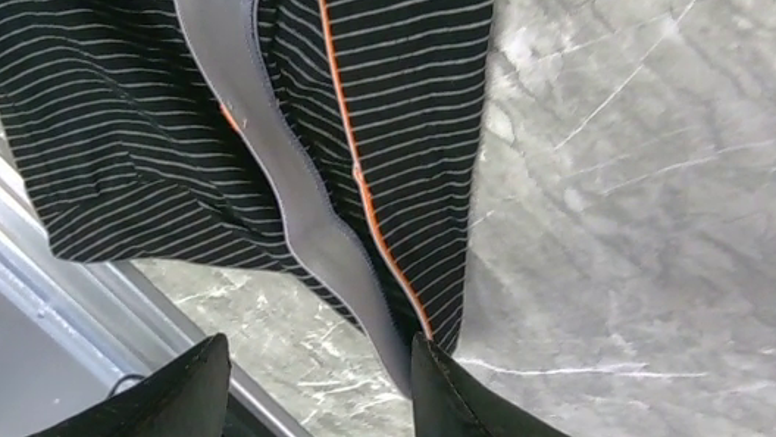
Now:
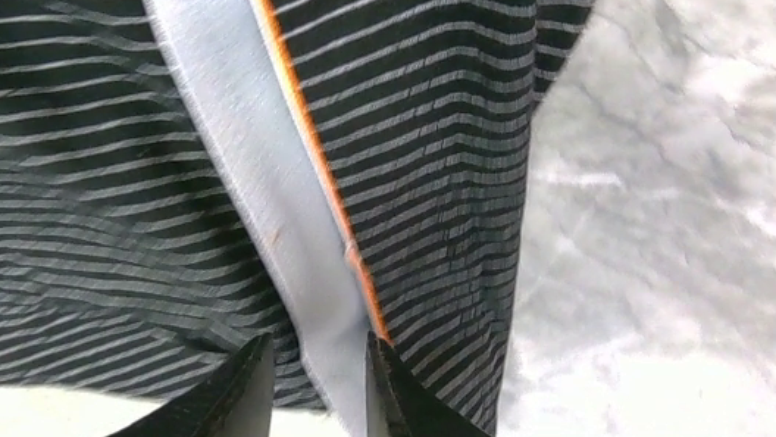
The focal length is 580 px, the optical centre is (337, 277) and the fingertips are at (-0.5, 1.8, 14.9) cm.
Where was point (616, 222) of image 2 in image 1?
[724, 8]
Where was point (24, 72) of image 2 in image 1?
out of view
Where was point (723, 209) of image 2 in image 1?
out of view
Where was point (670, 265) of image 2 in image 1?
[765, 68]
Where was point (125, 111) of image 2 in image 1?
out of view
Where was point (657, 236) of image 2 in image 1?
[759, 29]
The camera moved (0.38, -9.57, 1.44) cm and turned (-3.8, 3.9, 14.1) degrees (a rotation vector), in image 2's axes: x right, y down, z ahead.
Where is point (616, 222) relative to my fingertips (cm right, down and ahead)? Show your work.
Match in image 1: (724, 8)
Lens distortion: small
Corrected for the turn = (724, 8) rotated by (3.8, -3.9, -14.1) degrees = (603, -111)
Disparity in y = -111 - 222 = -333 px
Pixels from centre = -111 - 277 = -388 px
Depth = (focal length * move down - pixels from centre * move ahead) / disparity = (580 * (-9.57) - (-388) * 1.44) / (-333) = (-5550.6 - (-558.72)) / (-333) = -4991.88 / (-333) = 15.0 cm
Right of the camera = (x - centre x) * depth / focal length = (616 - 337) * 15.0 / 580 = 7.2 cm
Down from the camera = (y - centre y) * depth / focal length = (222 - 277) * 15.0 / 580 = -1.4 cm
From the fingertips = (right, down, depth) - fingertips = (7.2, -1.4, 15.0) - (-0.5, 1.8, 14.9) = (7.7, -3.2, 0.1) cm
Is that point where the fingertips would close? no
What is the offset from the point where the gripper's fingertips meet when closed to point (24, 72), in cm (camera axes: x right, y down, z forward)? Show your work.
Match in image 1: out of view, so can't triangulate
Estimated depth: about 13.1 cm
Right of the camera = (x - centre x) * depth / focal length = (24 - 337) * 13.1 / 580 = -7.1 cm
Down from the camera = (y - centre y) * depth / focal length = (72 - 277) * 13.1 / 580 = -4.6 cm
From the fingertips = (right, down, depth) - fingertips = (-7.1, -4.6, 13.1) - (-0.5, 1.8, 14.9) = (-6.6, -6.4, -1.8) cm
Is that point where the fingertips would close? no
